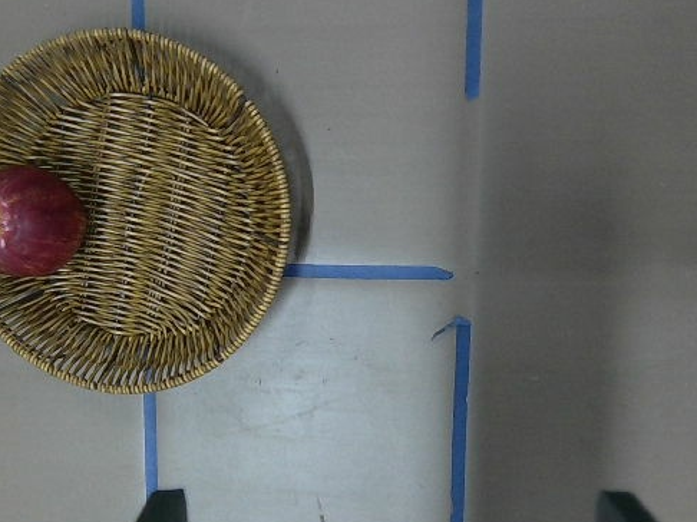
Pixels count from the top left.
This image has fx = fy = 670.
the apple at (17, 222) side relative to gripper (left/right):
left
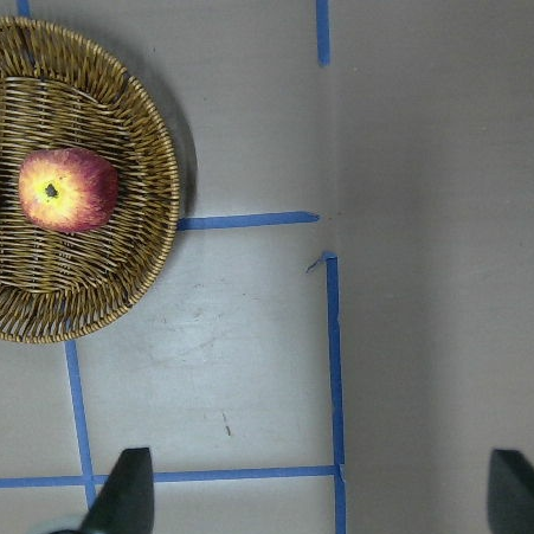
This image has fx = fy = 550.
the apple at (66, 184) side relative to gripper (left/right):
left
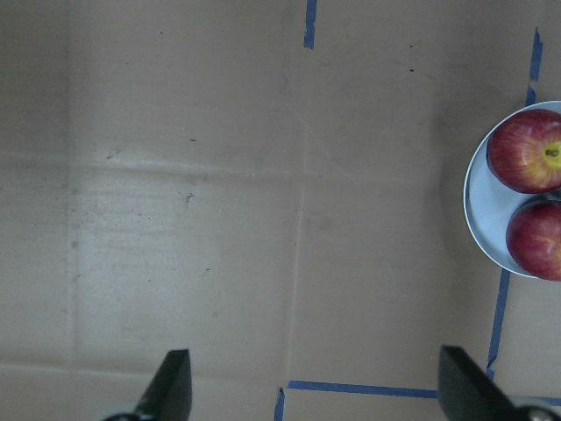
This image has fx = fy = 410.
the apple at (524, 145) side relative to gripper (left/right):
right
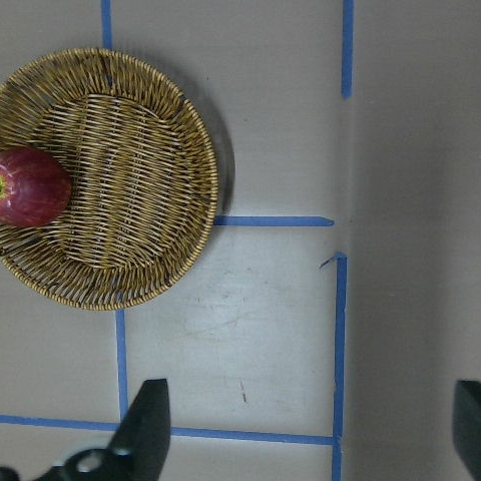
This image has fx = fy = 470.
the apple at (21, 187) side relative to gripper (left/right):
left
